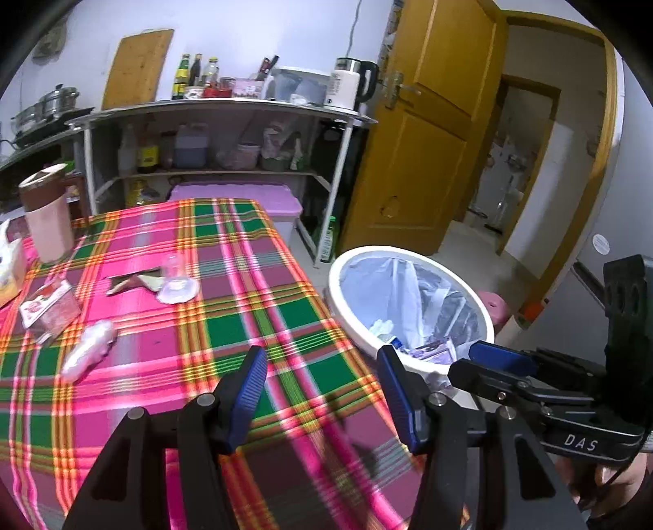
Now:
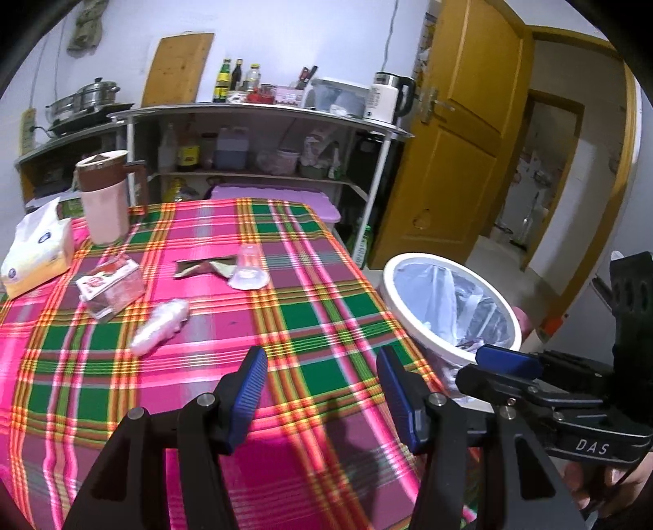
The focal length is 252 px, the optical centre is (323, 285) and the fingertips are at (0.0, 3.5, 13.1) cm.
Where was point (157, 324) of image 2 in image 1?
[83, 350]
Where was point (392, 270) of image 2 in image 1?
[340, 268]
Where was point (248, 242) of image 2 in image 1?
[184, 248]
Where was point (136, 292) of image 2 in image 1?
[71, 313]
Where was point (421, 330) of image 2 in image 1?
[367, 338]
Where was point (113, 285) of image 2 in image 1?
[47, 309]
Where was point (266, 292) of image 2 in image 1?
[194, 305]
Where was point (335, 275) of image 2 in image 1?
[272, 280]
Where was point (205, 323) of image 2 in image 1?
[131, 343]
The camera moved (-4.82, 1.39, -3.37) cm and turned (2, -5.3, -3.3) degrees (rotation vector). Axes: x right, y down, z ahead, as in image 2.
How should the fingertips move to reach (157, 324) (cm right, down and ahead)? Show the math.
Same point in image 1: (83, 350)
Lens distortion: too large to triangulate
Estimated depth ≈ 18.0 cm
Right of the camera ≈ -14.3 cm
Down from the camera ≈ 3.4 cm
From the fingertips = (right, down, depth) − fingertips = (-14.3, 3.4, 18.0) − (0.0, 3.5, 13.1) = (-14.3, -0.1, 4.9) cm
Between the fingers? no
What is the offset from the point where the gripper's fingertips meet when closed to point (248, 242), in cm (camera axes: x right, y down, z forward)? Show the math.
Same point in image 1: (184, 248)
Lens distortion: too large to triangulate
Estimated depth ≈ 35.3 cm
Right of the camera ≈ -11.0 cm
Down from the camera ≈ -6.3 cm
From the fingertips = (right, down, depth) − fingertips = (-11.0, -6.3, 35.3) − (0.0, 3.5, 13.1) = (-11.0, -9.8, 22.2) cm
Between the fingers? no
